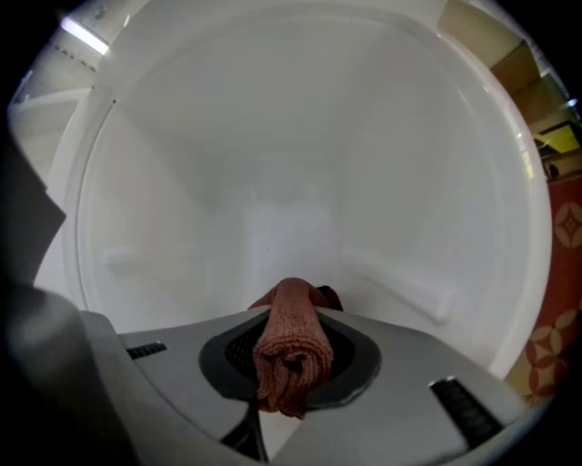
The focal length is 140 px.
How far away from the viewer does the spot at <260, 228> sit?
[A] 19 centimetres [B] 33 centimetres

[A] 19 centimetres

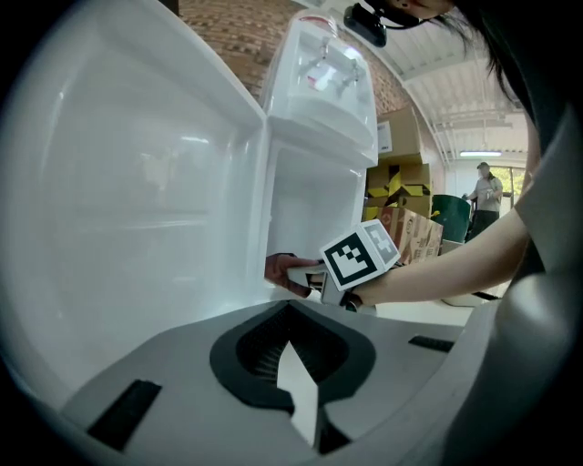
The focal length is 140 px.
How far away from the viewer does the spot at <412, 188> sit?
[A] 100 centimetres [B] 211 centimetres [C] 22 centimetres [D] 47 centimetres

[D] 47 centimetres

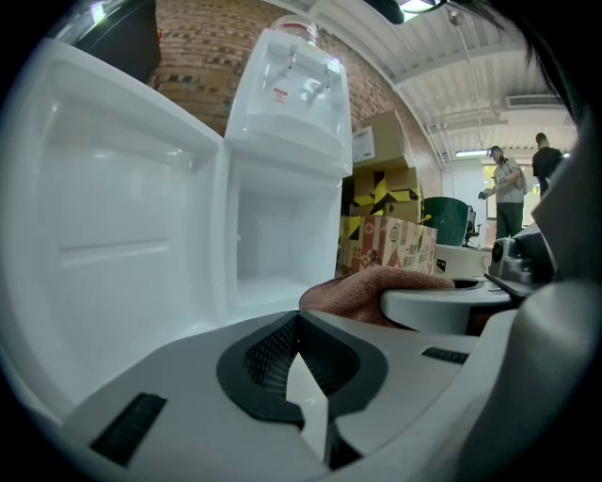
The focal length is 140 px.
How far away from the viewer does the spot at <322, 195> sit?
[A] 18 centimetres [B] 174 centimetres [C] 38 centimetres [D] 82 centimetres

[C] 38 centimetres

